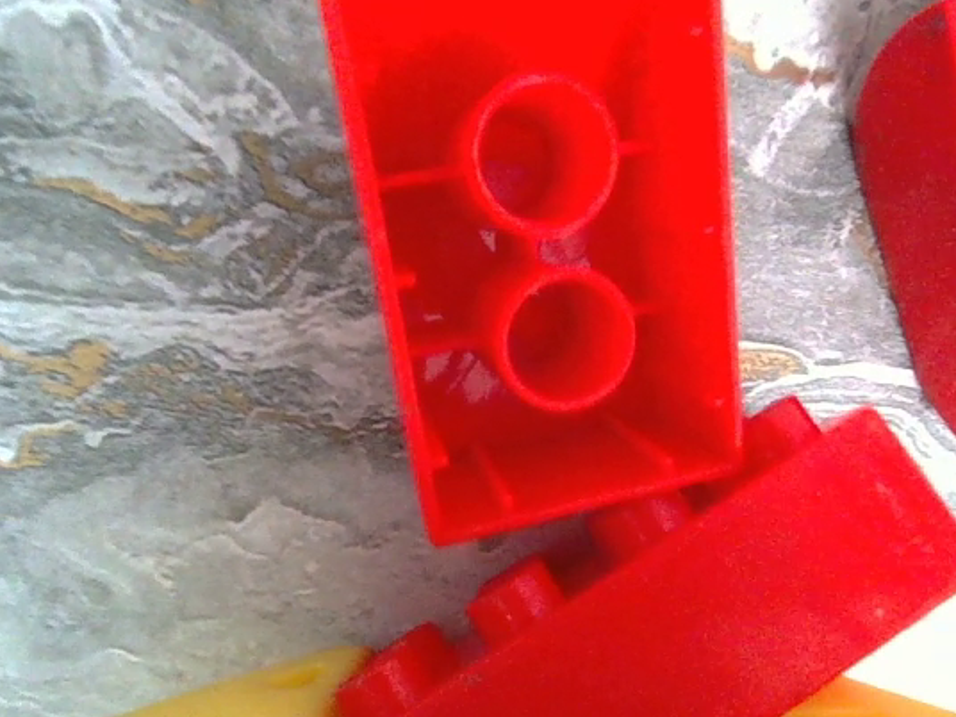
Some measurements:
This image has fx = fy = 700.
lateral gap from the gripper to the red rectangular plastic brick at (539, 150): Right: 0.1 centimeters.
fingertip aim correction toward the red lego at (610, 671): Right: 0.8 centimeters, up: 2.3 centimeters.
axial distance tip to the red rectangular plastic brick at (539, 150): 0.8 centimeters.
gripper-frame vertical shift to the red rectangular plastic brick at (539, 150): Up: 6.6 centimeters.
